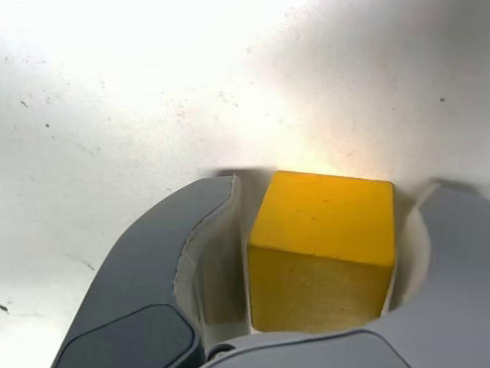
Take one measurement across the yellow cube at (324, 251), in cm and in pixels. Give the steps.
Actual size ~ 3.9 cm
Endpoints: (248, 250), (393, 253)
Apparent size = sqrt((393 - 248)**2 + (253 - 250)**2) = 145 px
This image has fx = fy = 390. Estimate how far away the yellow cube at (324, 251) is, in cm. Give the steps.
Depth = focal length * actual size / apparent size = 390 * 3.9 / 145 = 10.5 cm
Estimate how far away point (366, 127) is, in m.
0.12
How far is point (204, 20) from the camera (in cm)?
11.2
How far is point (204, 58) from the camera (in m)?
0.12
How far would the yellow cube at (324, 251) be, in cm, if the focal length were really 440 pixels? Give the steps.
Depth = focal length * actual size / apparent size = 440 * 3.9 / 145 = 11.8 cm
